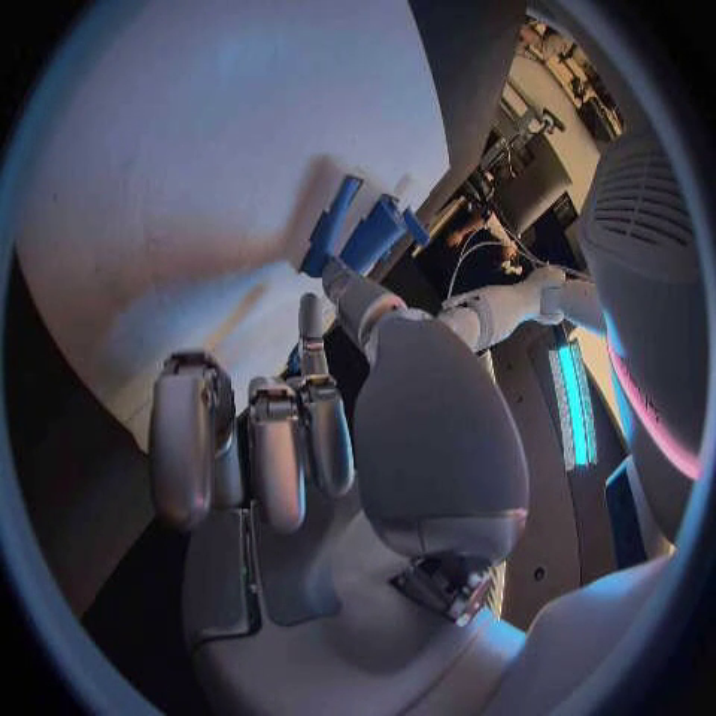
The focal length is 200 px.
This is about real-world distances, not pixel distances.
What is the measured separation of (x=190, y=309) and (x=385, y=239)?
0.379 feet

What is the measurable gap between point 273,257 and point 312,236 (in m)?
0.024

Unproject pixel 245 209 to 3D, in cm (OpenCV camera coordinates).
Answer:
(-4.2, -4.6, 6.3)

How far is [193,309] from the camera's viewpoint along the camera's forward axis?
73 mm

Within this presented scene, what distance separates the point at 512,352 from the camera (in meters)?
2.175

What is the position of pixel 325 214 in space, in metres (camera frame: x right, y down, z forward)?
(-0.014, -0.058, 0.092)

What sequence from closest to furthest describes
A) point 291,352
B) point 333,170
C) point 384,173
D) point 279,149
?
point 279,149
point 333,170
point 384,173
point 291,352

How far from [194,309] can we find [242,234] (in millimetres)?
36

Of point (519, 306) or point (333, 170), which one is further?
point (519, 306)

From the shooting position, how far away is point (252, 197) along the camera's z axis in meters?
0.062

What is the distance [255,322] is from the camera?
14.0cm

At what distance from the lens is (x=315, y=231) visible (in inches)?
3.89

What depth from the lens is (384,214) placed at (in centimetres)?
11.0

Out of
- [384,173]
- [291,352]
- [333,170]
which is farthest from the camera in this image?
[291,352]

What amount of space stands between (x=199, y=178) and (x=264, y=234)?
4.5cm

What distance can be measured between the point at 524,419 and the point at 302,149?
2729mm

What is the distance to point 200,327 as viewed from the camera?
86mm

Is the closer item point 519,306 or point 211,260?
point 211,260

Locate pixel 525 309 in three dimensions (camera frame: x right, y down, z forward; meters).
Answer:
(0.423, -0.093, 0.377)

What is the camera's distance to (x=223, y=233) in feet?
0.203

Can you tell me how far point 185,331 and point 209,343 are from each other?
26 millimetres

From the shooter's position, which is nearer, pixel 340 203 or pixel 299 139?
pixel 299 139

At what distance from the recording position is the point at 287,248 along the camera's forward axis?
10.7 centimetres
